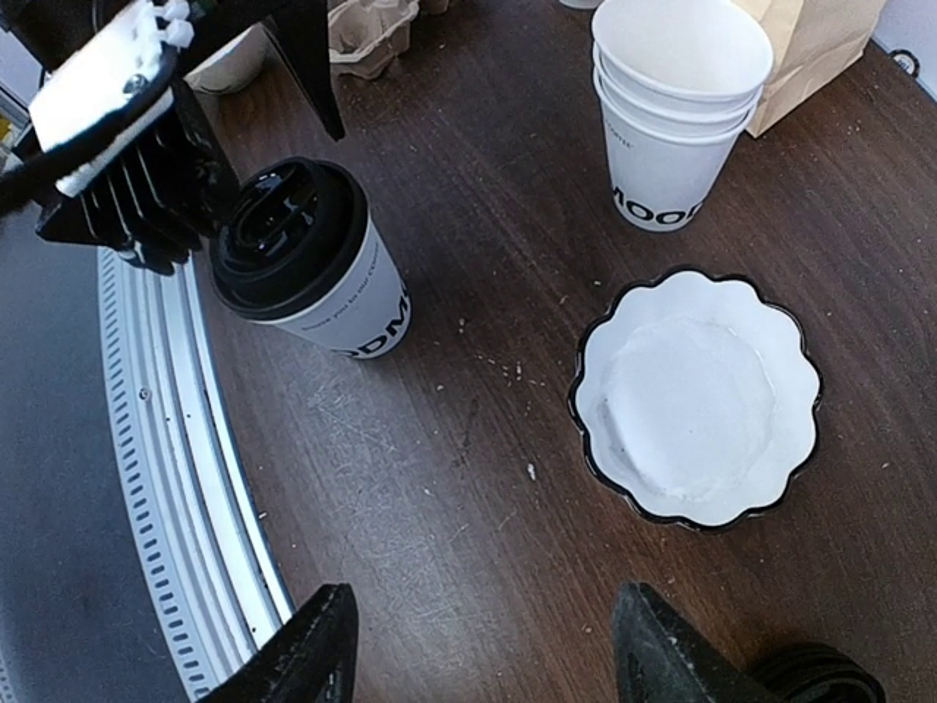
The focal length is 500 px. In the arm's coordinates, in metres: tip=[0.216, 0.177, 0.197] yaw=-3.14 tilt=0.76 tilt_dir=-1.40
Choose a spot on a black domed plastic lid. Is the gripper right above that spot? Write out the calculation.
Black domed plastic lid: at (290, 240)
Where the gripper would land: (538, 550)
Error right in the picture: about -0.094 m
Error up in the picture: about 0.135 m
Picture right, in the arm's axes = (cos(yaw), sin(yaw)) = (cos(-3.14), sin(-3.14)) = (-1.000, -0.002)
Picture up, in the arm's axes = (-sin(yaw), cos(yaw)) = (0.002, -1.000)
Move = error right * picture right + error up * picture up = -0.094 * (-1.000, -0.002) + 0.135 * (0.002, -1.000) = (0.094, -0.135) m
Target = tip + move = (0.216, 0.177) + (0.094, -0.135) = (0.310, 0.042) m
Distance to move = sqrt(0.094^2 + (-0.135)^2) = 0.165 m
Lined up (within 0.02 m)? 0.165 >= 0.02, so no
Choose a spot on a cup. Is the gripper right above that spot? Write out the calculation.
Cup: at (303, 267)
Where the gripper would land: (538, 550)
Error right in the picture: about -0.088 m
Error up in the picture: about 0.123 m
Picture right, in the arm's axes = (cos(yaw), sin(yaw)) = (cos(-3.14), sin(-3.14)) = (-1.000, -0.002)
Picture up, in the arm's axes = (-sin(yaw), cos(yaw)) = (0.002, -1.000)
Move = error right * picture right + error up * picture up = -0.088 * (-1.000, -0.002) + 0.123 * (0.002, -1.000) = (0.088, -0.123) m
Target = tip + move = (0.216, 0.177) + (0.088, -0.123) = (0.304, 0.054) m
Distance to move = sqrt(0.088^2 + (-0.123)^2) = 0.151 m
Lined up (within 0.02 m)? 0.151 >= 0.02, so no
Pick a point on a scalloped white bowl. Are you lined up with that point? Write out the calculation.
Scalloped white bowl: at (694, 396)
Where the gripper would land: (538, 550)
Error right in the picture: about 0.096 m
Error up in the picture: about 0.083 m
Picture right, in the arm's axes = (cos(yaw), sin(yaw)) = (cos(-3.14), sin(-3.14)) = (-1.000, -0.002)
Picture up, in the arm's axes = (-sin(yaw), cos(yaw)) = (0.002, -1.000)
Move = error right * picture right + error up * picture up = 0.096 * (-1.000, -0.002) + 0.083 * (0.002, -1.000) = (-0.096, -0.083) m
Target = tip + move = (0.216, 0.177) + (-0.096, -0.083) = (0.120, 0.094) m
Distance to move = sqrt((-0.096)^2 + (-0.083)^2) = 0.127 m
Lined up (within 0.02 m)? 0.127 >= 0.02, so no
